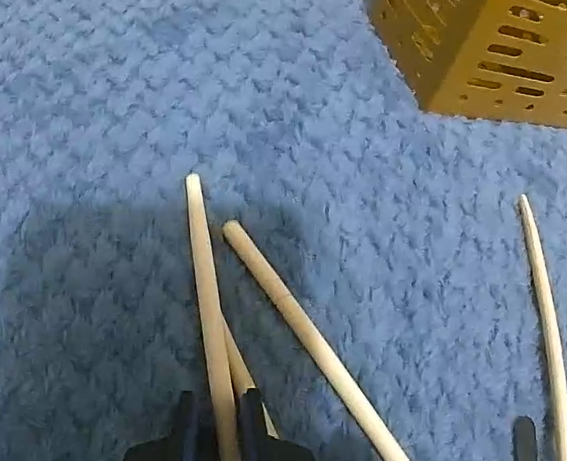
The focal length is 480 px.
Do you see a chopstick anywhere?
yep
